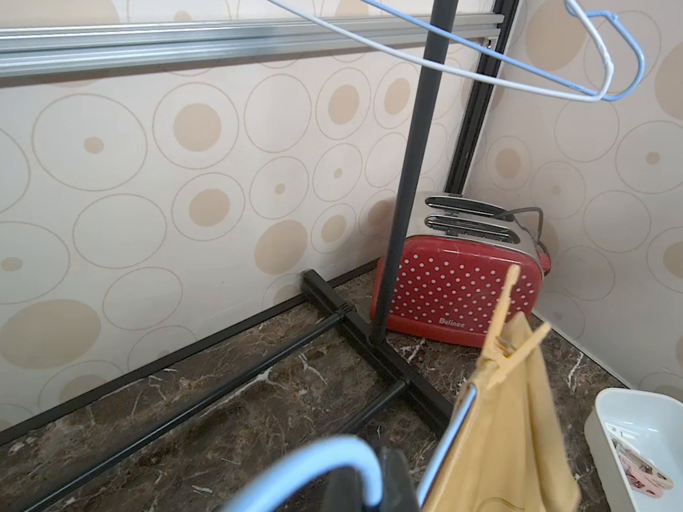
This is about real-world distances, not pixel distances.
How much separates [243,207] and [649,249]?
2.172ft

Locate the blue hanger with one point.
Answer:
(345, 452)

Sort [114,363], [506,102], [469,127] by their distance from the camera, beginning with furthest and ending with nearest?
[469,127] → [506,102] → [114,363]

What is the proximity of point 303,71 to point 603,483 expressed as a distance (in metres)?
0.67

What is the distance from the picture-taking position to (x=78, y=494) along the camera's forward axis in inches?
18.60

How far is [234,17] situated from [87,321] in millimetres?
416

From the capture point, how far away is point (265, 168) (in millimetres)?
579

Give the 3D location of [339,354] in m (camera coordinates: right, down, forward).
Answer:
(-0.002, 0.155, 0.642)

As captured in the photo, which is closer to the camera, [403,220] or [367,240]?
[403,220]

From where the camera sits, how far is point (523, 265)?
55.9cm

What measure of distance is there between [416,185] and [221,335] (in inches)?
16.56

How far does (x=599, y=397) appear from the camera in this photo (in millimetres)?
530

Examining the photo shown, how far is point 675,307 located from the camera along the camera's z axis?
0.59 meters

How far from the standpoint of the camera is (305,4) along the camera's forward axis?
0.48m

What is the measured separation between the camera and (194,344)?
654mm

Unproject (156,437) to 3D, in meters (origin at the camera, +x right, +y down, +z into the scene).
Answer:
(-0.233, 0.216, 0.502)

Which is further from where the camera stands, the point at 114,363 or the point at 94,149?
the point at 114,363

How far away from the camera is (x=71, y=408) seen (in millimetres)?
567
